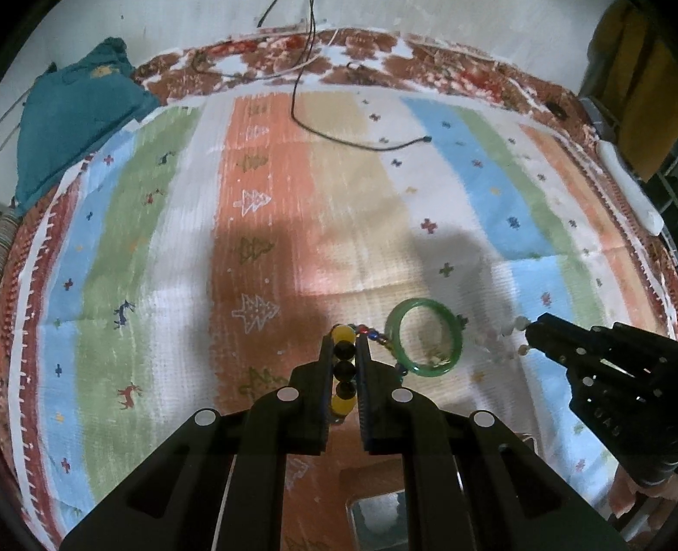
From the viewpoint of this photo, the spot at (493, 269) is 261 millimetres away.
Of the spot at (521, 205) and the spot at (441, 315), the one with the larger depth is the spot at (521, 205).
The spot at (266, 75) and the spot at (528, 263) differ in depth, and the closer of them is the spot at (528, 263).
